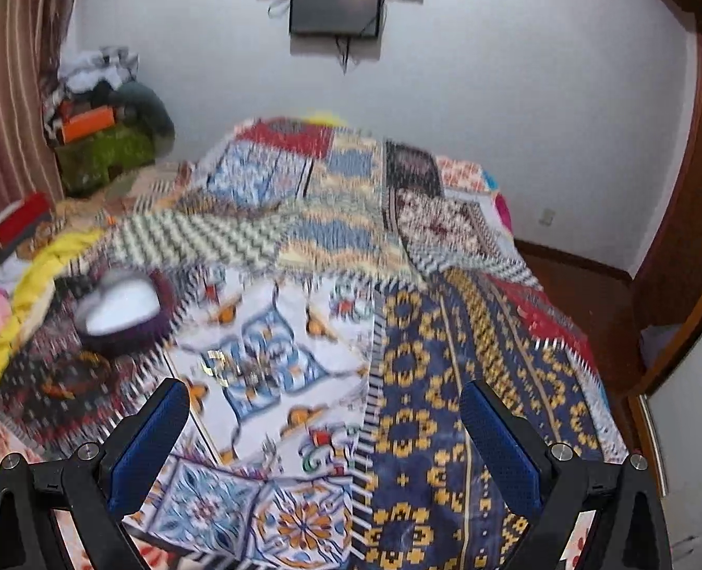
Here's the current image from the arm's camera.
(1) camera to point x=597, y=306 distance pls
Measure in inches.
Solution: 55.3 inches
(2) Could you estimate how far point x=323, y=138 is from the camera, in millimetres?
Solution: 790 millimetres
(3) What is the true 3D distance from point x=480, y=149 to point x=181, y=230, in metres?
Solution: 1.461 metres
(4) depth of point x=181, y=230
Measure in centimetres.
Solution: 38.3 centimetres
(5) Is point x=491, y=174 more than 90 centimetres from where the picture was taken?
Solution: yes
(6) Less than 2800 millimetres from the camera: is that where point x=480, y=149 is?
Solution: yes
